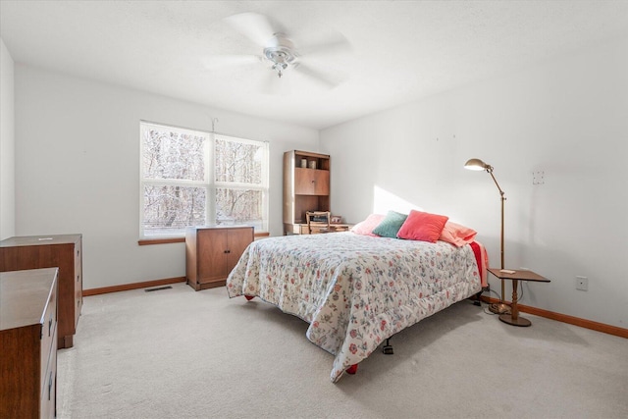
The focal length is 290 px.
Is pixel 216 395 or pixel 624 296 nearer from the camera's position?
pixel 216 395

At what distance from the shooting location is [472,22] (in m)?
2.22

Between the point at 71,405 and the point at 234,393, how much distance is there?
32.5 inches

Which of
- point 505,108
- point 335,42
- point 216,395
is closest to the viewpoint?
point 216,395

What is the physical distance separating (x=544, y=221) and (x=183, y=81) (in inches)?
161

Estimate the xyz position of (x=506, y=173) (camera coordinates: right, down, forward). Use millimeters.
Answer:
(2054, -387, 3092)

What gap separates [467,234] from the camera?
3.17m

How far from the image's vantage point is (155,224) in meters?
3.83

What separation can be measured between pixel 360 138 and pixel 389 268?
2988 millimetres

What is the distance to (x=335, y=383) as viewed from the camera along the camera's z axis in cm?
173

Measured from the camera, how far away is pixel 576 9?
2.08m

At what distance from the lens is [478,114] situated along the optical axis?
3.32 metres

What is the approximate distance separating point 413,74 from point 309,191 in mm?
2409

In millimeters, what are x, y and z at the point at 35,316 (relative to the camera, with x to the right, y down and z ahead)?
(-767, 295, 800)

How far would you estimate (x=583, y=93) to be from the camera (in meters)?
2.63

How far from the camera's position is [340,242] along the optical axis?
2848 mm

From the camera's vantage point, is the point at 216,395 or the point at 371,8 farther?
the point at 371,8

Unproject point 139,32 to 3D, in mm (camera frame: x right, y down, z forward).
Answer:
(-1432, -1453, 2387)

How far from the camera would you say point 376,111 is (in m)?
4.37

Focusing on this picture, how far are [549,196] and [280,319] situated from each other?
2.83 m

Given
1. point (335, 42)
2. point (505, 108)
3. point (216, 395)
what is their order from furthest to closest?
point (505, 108), point (335, 42), point (216, 395)

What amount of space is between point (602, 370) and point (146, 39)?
4.17 metres

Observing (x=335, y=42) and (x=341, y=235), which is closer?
(x=335, y=42)
